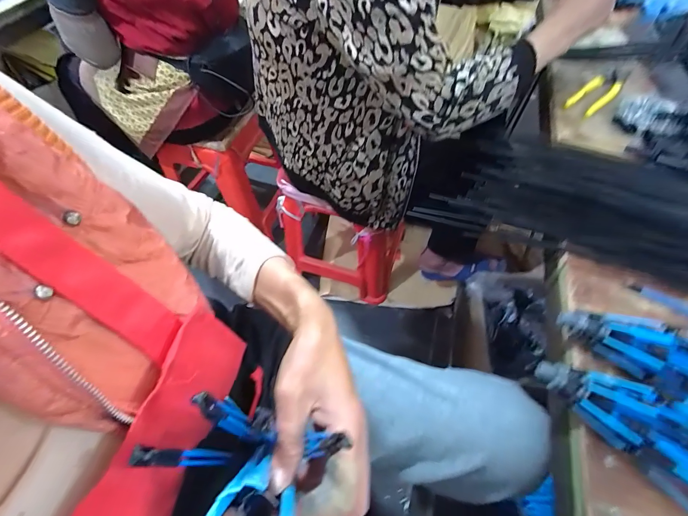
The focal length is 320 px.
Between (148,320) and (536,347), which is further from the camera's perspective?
(536,347)

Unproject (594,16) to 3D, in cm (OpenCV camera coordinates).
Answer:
(36.0, -34.7, 45.4)

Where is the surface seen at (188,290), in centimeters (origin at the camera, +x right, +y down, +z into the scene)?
(-11.0, 2.3, 22.5)

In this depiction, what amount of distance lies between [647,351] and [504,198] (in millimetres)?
214

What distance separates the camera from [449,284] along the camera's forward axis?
3.730 feet

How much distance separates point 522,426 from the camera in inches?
12.53

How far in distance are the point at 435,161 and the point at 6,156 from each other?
686 mm

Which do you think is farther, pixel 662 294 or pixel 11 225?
pixel 662 294

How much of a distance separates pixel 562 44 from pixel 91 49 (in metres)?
0.934

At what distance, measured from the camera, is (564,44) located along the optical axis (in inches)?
18.97

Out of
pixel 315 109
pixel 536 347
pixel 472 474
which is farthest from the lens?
pixel 536 347

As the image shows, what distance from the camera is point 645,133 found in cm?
46.7

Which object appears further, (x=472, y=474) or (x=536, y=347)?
(x=536, y=347)

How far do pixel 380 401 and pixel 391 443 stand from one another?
0.145 ft

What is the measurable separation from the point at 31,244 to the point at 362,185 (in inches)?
22.80

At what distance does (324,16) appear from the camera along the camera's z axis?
0.460 metres

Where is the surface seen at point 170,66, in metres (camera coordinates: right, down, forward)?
(-0.397, -0.440, 0.725)

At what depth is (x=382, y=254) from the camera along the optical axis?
1116 mm

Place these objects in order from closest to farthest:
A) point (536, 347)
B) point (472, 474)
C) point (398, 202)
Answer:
1. point (472, 474)
2. point (398, 202)
3. point (536, 347)

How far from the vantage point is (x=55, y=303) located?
153 millimetres

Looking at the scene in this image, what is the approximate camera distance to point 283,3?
48.9 centimetres

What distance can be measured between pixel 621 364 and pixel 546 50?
0.462 meters

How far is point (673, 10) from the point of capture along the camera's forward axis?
2.082 ft
